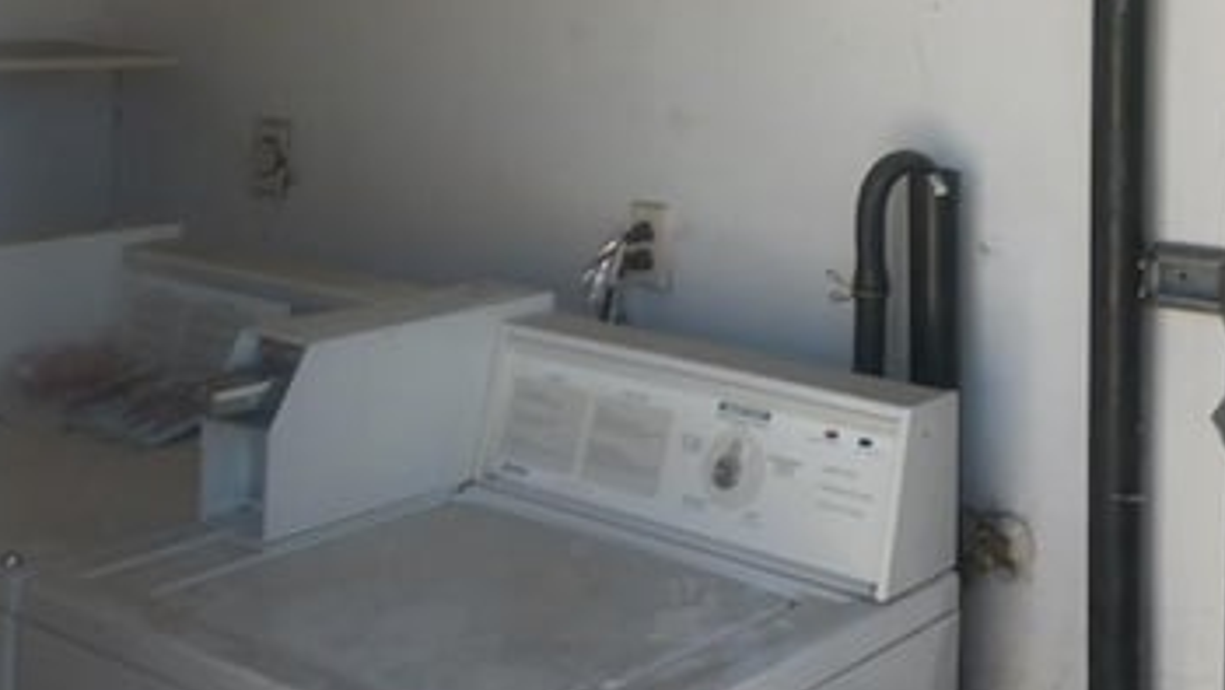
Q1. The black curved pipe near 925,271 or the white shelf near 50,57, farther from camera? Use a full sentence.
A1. Ranking the black curved pipe near 925,271 and the white shelf near 50,57 by depth, the farther comes out as the white shelf.

